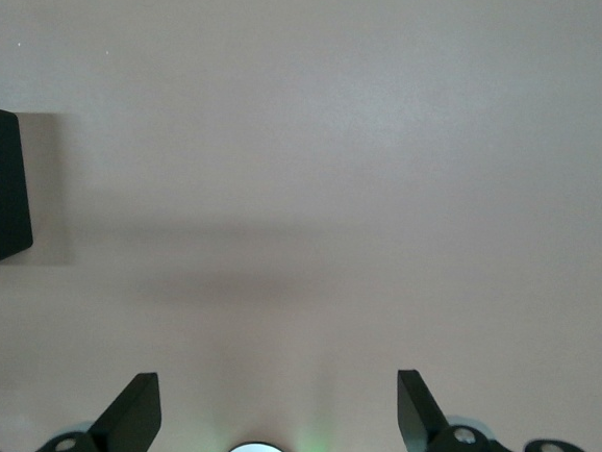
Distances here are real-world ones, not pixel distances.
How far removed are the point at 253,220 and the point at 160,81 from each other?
0.258 metres

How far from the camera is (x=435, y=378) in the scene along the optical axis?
68.5 cm

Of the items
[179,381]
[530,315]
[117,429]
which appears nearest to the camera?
[117,429]

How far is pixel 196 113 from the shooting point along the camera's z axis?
0.633 meters

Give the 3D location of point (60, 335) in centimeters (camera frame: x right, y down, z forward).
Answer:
(-42.6, 19.5, 71.3)

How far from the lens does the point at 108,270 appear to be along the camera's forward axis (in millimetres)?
686

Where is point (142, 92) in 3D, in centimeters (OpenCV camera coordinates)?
(-24.8, -20.9, 63.2)

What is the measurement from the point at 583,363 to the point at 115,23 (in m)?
0.936

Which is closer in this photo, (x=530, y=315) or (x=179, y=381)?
(x=530, y=315)

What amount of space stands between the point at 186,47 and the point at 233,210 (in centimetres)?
25.9

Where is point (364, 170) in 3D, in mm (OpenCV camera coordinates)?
(99, -87, 633)

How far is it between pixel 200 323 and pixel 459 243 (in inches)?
17.86

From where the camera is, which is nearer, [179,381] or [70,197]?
[70,197]

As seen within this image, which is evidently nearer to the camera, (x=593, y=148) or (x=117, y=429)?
(x=117, y=429)

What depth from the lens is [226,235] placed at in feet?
2.179

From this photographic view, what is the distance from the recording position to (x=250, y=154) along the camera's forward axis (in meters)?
0.639

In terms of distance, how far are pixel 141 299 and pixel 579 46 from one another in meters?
0.794

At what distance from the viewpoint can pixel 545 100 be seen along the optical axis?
23.60 inches

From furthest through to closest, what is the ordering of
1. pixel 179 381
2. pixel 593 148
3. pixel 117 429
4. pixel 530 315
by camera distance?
pixel 179 381, pixel 530 315, pixel 593 148, pixel 117 429

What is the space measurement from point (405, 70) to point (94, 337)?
0.686 meters

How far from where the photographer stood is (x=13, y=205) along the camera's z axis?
0.629 metres

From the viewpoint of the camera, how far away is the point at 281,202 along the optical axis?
0.649 meters

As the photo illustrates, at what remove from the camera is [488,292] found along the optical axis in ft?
2.147
